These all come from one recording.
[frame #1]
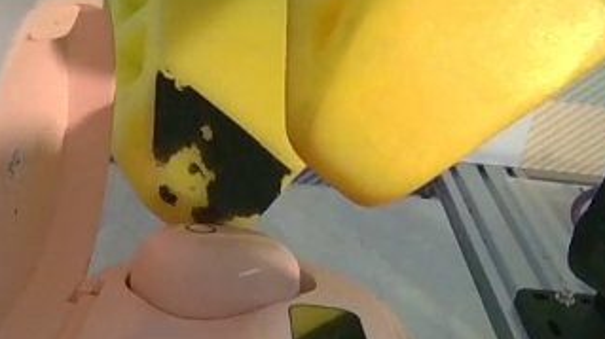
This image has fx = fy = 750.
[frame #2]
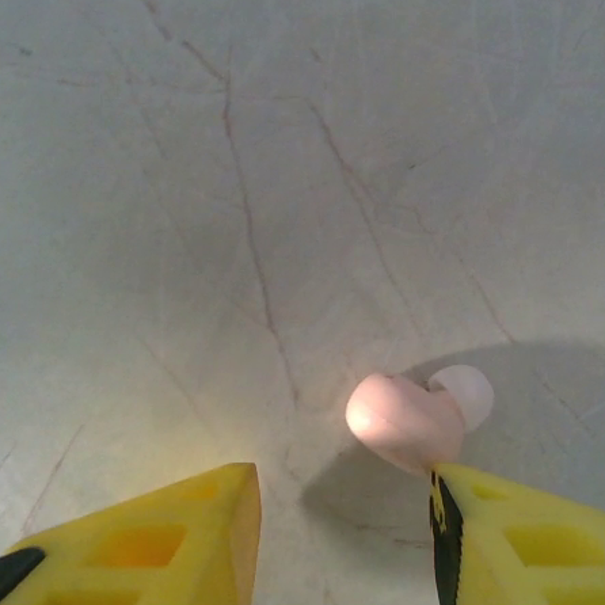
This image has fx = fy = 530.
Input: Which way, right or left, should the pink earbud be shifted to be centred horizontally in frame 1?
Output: Right
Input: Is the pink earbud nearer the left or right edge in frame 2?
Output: Right
